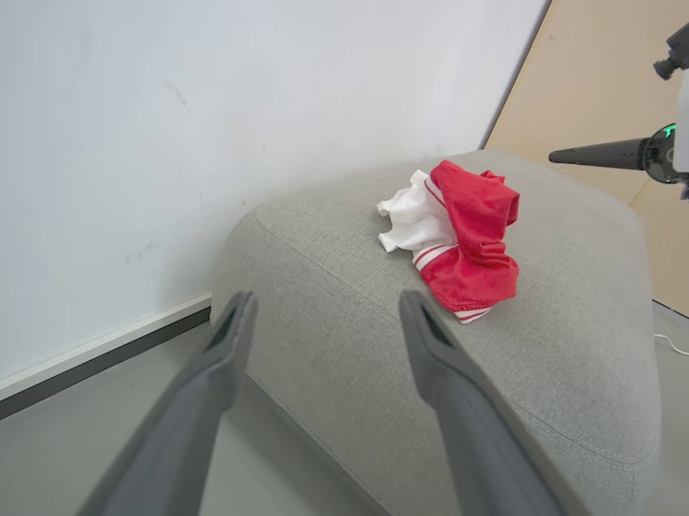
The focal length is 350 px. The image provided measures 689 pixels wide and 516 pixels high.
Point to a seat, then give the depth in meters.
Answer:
(578, 358), 0.358 meters

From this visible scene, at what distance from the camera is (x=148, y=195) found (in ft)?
1.586

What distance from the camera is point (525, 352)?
351 millimetres

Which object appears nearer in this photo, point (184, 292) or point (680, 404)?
point (184, 292)

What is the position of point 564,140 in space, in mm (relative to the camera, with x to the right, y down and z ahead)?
(805, -433, 1335)

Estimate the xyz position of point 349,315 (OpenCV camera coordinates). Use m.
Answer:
(0.005, 0.064, 0.387)

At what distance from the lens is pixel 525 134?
1.407 meters

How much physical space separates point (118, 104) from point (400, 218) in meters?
0.362

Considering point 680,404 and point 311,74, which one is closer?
point 311,74

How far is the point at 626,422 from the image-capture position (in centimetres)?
32.4

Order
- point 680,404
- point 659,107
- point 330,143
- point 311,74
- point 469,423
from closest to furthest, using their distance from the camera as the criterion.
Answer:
point 469,423 → point 311,74 → point 330,143 → point 680,404 → point 659,107

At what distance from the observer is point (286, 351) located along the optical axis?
435mm

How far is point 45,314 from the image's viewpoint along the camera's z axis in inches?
17.36

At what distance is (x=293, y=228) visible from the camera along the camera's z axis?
453mm

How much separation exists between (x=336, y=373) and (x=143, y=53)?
43.4 centimetres

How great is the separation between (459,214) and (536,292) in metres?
0.139

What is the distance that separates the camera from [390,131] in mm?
920

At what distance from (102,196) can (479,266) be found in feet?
1.538
